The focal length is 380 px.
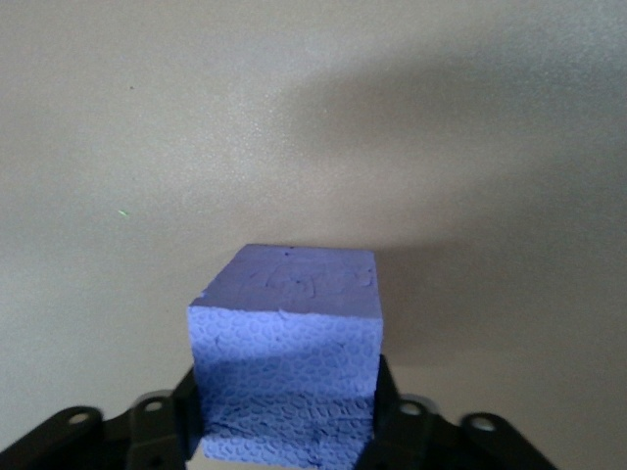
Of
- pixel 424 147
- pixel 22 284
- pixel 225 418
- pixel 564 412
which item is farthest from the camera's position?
pixel 22 284

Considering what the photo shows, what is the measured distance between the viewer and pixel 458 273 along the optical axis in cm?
16.4

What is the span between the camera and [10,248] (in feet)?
0.64

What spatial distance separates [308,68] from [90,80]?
95 millimetres

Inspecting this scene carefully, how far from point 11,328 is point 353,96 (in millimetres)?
221

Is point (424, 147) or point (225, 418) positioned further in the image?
point (424, 147)

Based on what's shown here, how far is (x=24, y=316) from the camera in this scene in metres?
0.20

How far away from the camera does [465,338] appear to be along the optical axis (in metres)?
0.17

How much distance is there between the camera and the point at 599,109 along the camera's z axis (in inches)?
5.44

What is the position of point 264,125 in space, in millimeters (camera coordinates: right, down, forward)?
(-22, -47, 157)

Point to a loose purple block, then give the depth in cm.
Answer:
(284, 338), 11.5 cm

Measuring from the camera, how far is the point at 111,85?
0.16 metres

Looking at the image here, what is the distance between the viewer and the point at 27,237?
19.0 centimetres

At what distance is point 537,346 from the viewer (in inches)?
6.61

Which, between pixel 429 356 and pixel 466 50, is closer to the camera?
pixel 466 50

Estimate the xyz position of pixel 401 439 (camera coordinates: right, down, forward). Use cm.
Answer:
(2.1, 5.0, 9.4)

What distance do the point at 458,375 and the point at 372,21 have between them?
0.16m

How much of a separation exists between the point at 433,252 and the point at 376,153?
49 mm
